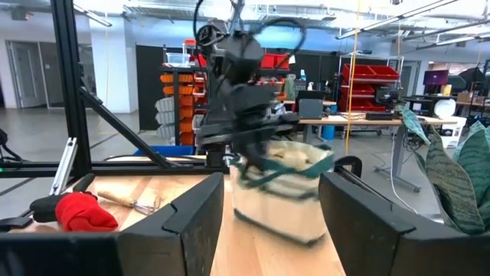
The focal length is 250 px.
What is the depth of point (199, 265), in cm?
7.3
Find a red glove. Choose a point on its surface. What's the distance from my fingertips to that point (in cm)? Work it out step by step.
Where the fingertips would meet: at (270, 182), depth ≈ 10.9 cm
Red glove: at (80, 214), depth ≈ 39.5 cm
Ahead = object depth - fingertip depth = 39.5 - 10.9 = 28.6 cm
Right of the fingertips ≈ -27.7 cm
Down from the fingertips ≈ 10.0 cm
Distance = √(ahead² + right² + down²) = √(28.6² + (-27.7)² + 10.0²) = 41.1 cm
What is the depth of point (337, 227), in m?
0.089
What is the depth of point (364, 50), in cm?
493.2
